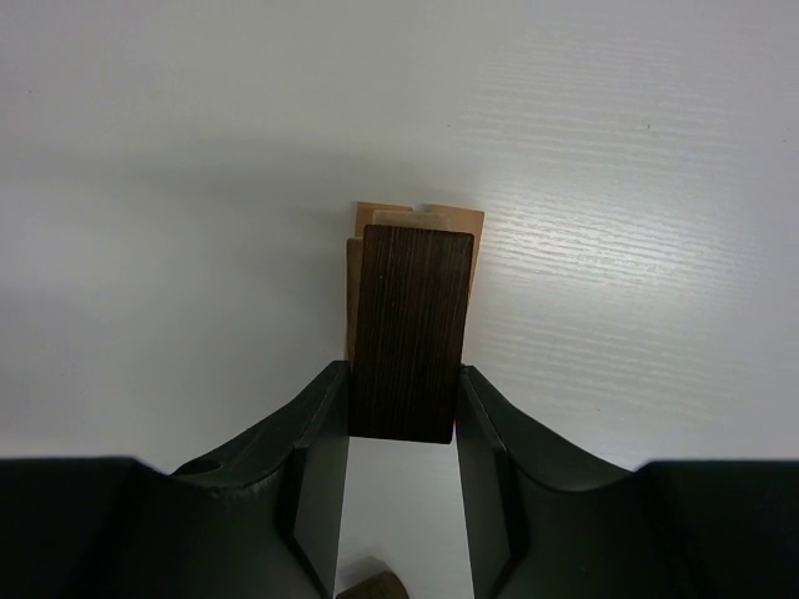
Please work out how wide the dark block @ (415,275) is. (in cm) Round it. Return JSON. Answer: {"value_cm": 3}
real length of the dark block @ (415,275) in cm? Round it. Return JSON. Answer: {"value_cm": 6}
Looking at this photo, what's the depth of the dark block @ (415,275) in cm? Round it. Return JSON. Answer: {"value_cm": 13}
